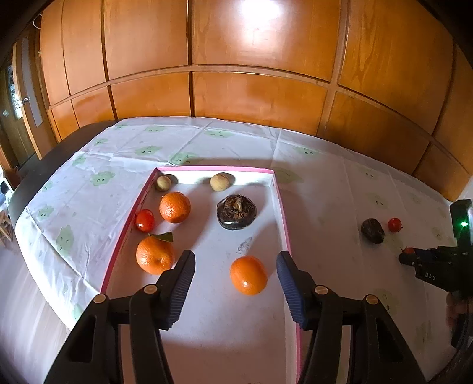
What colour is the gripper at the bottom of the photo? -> The gripper is black.
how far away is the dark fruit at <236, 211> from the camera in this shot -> 8.4 in
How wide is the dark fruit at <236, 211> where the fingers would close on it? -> 1.9 in
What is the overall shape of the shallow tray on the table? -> The tray is rectangular with rounded corners.
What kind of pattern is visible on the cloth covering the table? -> The cloth has a scattered green leaf-like or floral pattern.
